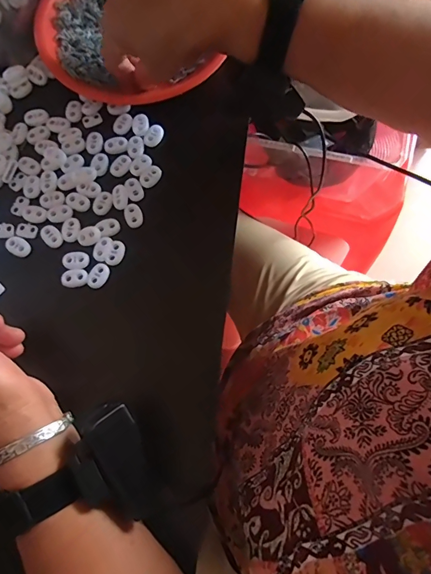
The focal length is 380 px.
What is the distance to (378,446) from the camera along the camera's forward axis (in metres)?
0.19

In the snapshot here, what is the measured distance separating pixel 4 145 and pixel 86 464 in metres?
0.30

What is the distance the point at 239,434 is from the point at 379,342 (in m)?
0.17

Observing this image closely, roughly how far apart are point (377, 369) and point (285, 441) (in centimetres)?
9.5

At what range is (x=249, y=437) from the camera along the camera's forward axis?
32.5 cm

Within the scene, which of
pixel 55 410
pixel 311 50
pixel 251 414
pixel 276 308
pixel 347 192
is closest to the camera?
pixel 55 410

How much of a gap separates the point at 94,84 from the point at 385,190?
496 mm

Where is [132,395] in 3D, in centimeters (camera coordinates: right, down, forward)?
(-7.7, 10.1, 35.6)

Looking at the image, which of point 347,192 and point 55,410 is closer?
point 55,410

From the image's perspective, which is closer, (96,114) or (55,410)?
(55,410)

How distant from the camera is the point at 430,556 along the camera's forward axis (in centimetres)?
15.8

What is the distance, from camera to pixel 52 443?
23.6 cm

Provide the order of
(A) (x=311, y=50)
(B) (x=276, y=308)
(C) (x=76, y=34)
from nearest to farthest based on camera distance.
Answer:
(A) (x=311, y=50), (C) (x=76, y=34), (B) (x=276, y=308)

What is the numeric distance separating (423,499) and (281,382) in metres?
0.15

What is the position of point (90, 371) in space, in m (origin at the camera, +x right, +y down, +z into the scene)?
(-0.112, 0.076, 0.344)

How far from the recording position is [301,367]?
0.29 metres

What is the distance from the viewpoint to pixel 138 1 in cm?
26.9

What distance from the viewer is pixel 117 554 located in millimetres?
231

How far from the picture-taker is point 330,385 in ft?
0.76

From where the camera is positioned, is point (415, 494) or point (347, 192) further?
point (347, 192)

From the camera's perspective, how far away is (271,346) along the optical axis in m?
0.40

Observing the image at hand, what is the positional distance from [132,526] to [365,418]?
0.16 metres

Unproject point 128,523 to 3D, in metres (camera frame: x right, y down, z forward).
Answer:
(-0.055, 0.150, 0.243)
